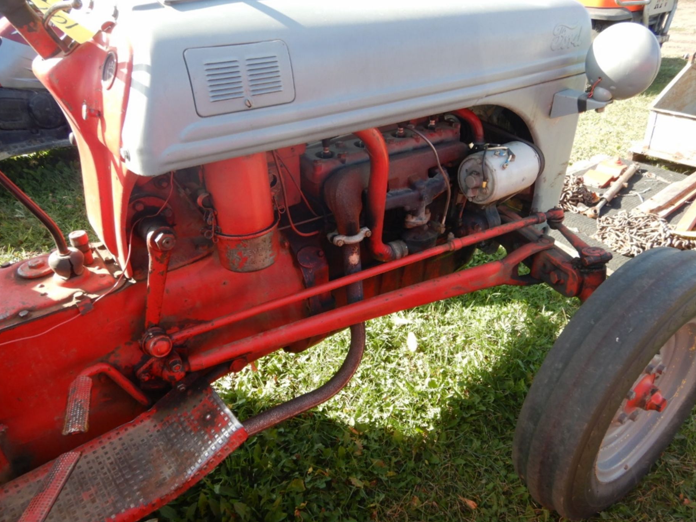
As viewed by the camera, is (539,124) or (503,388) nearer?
(539,124)

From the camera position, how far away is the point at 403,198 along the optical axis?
189 cm

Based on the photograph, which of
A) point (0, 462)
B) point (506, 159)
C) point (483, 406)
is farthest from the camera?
point (483, 406)

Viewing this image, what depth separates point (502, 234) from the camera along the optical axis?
2236 mm

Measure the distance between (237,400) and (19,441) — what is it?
97 centimetres

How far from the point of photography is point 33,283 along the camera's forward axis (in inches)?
64.2

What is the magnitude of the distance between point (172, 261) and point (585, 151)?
4353mm

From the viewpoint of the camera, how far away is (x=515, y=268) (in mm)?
2104

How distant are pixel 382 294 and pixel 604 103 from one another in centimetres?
103

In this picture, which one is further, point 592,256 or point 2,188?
point 2,188

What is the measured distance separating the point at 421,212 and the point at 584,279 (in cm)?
68

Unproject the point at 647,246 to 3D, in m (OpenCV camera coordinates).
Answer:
(1.84, -0.09, 3.30)

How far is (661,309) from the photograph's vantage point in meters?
1.67

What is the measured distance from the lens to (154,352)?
1575mm

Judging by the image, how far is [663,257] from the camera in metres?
1.79

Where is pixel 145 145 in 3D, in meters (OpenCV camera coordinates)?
(-0.45, -0.26, 1.21)

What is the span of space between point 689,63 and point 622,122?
134 centimetres

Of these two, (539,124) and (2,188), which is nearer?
(539,124)

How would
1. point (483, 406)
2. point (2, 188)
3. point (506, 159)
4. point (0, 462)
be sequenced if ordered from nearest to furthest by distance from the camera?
point (0, 462), point (506, 159), point (483, 406), point (2, 188)

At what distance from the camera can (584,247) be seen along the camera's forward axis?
6.78 ft

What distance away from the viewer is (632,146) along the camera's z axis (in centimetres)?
453

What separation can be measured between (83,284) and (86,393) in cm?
34

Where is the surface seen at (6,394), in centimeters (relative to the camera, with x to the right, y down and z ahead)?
(-95, 37, 151)
